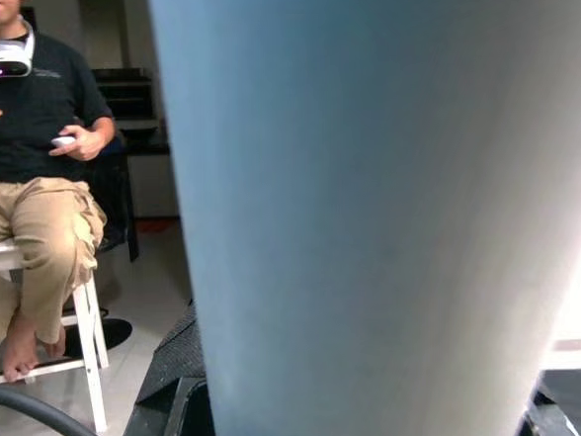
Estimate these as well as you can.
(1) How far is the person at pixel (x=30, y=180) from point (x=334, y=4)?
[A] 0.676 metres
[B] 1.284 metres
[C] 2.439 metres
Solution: B
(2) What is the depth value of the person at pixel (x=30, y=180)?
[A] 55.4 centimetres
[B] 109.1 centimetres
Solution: B
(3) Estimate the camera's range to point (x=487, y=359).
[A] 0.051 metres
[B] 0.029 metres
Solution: A
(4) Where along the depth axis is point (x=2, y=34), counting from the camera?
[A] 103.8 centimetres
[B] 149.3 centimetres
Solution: A
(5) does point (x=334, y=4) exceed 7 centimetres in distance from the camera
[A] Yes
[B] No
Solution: B
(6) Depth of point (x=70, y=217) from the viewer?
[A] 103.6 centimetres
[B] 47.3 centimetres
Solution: A
